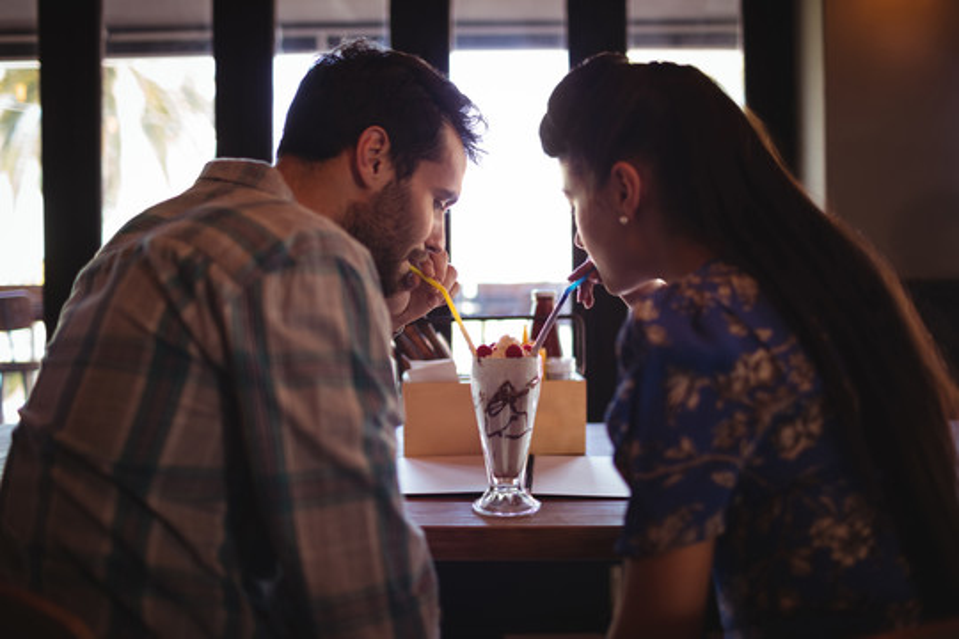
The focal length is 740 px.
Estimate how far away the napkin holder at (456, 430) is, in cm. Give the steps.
Endpoints: (404, 420), (586, 417)
Actual size ≈ 34.4 cm
Size in pixels = √((586 - 404)² + (420 - 417)²) = 182 px
Depth = focal length · actual size / size in pixels = 740 · 34.4 / 182 = 139.9 cm
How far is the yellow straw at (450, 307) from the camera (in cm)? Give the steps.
Endpoints: (410, 264), (475, 353)
Actual size ≈ 18.8 cm
Size in pixels = √((475 - 410)² + (353 - 264)²) = 110 px
Depth = focal length · actual size / size in pixels = 740 · 18.8 / 110 = 126.5 cm
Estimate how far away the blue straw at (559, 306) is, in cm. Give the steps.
Endpoints: (586, 273), (532, 354)
Actual size ≈ 15.8 cm
Size in pixels = √((586 - 532)² + (354 - 273)²) = 97 px
Depth = focal length · actual size / size in pixels = 740 · 15.8 / 97 = 120.5 cm
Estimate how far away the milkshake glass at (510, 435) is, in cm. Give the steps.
Endpoints: (505, 357), (505, 517)
Actual size ≈ 22.7 cm
Size in pixels = 517 - 357 = 160 px
Depth = focal length · actual size / size in pixels = 740 · 22.7 / 160 = 105.0 cm
